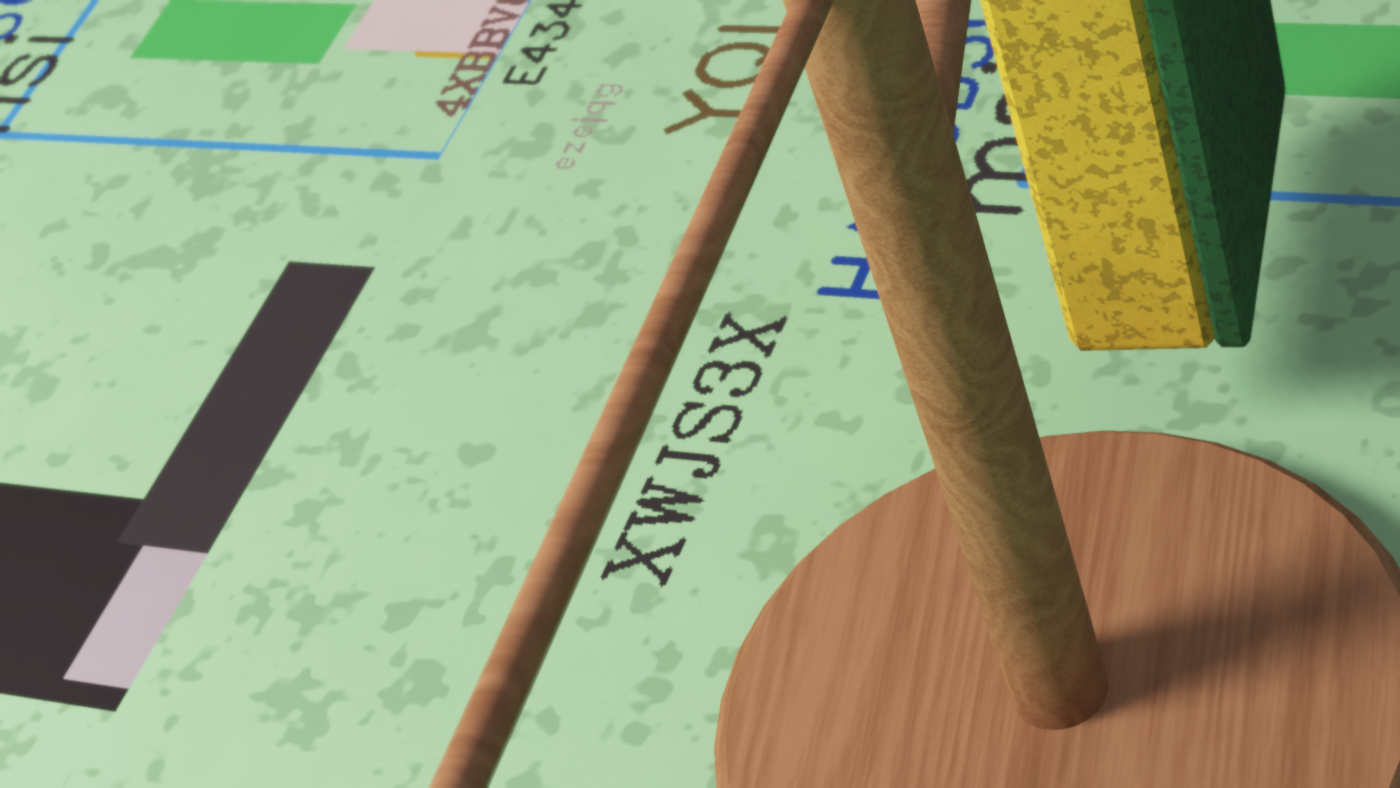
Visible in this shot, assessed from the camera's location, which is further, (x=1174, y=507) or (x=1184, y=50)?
(x=1174, y=507)

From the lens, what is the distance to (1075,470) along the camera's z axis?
0.528 m

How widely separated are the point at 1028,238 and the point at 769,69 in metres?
0.250

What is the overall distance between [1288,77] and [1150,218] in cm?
12.7

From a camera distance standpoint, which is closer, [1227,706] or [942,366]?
[942,366]

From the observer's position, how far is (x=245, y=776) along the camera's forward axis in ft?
1.809

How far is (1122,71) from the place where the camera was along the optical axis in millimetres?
471

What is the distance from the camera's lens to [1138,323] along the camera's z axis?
1.691 ft

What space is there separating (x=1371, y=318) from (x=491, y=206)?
20.8cm

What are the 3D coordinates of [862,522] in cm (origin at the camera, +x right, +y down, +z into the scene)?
(3.1, 2.4, 53.3)

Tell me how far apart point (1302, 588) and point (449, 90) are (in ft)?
0.912

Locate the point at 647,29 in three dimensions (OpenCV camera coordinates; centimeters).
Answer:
(-1.3, -8.9, 68.2)

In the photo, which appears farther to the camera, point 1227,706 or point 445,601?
point 445,601

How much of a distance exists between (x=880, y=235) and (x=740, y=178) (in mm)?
76

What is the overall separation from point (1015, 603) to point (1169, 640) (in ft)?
0.145

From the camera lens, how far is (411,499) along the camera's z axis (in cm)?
59.2

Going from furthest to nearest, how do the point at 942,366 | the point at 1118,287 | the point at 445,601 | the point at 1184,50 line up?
1. the point at 445,601
2. the point at 1118,287
3. the point at 1184,50
4. the point at 942,366

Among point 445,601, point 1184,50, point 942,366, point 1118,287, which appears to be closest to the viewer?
point 942,366

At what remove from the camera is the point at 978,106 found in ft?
2.063

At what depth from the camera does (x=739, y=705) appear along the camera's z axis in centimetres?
51.1

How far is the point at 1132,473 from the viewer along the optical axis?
523mm

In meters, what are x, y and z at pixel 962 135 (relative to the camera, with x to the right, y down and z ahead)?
(0.058, -0.057, 0.624)

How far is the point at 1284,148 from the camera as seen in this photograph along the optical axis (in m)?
0.592
